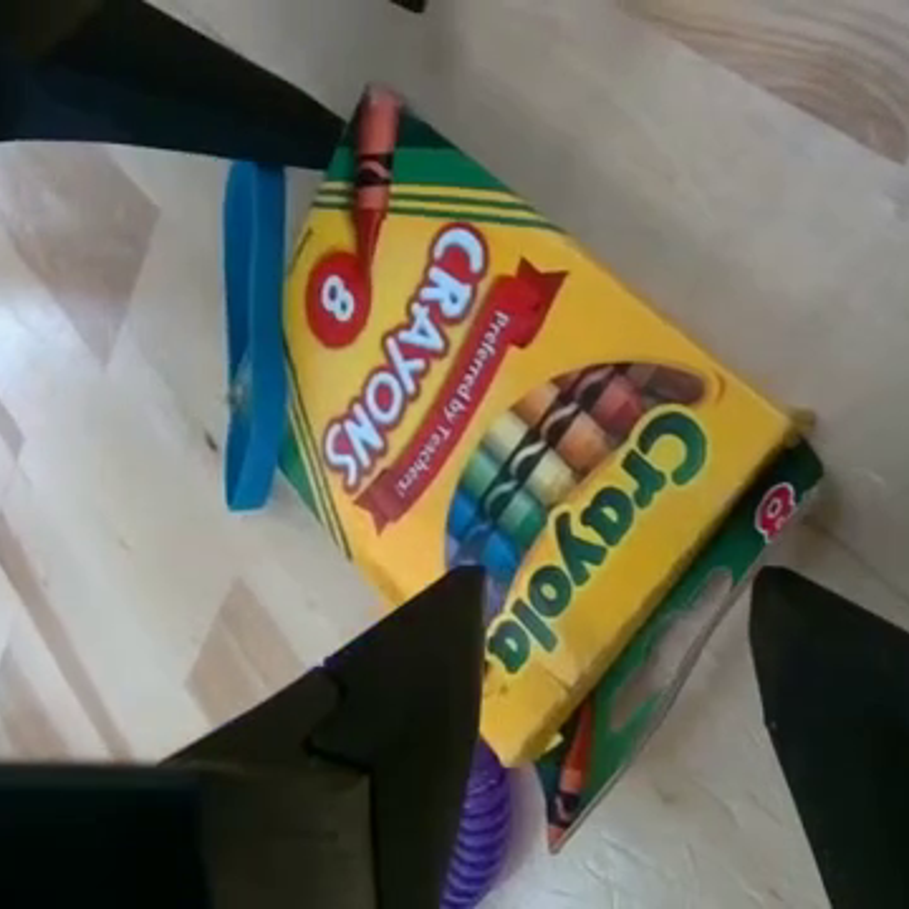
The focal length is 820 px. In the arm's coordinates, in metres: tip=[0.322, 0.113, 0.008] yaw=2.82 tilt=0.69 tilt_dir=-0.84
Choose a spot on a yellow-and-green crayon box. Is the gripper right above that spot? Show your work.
Yellow-and-green crayon box: at (531, 440)
Spot straight below the gripper: (647, 586)
Error right in the picture ≈ -0.020 m
Error up in the picture ≈ 0.020 m
Picture right, in the arm's axes = (cos(yaw), sin(yaw)) = (cos(2.82), sin(2.82)) = (-0.949, 0.316)
Picture up, in the arm's axes = (-sin(yaw), cos(yaw)) = (-0.316, -0.949)
Move = error right × picture right + error up × picture up = -0.020 × (-0.949, 0.316) + 0.020 × (-0.316, -0.949) = (0.013, -0.025) m
Goal = tip + move = (0.322, 0.113) + (0.013, -0.025) = (0.335, 0.088) m
Distance to move = √(0.013² + (-0.025)²) = 0.028 m
Lined up (within 0.02 m)? 0.028 ≥ 0.02, so no
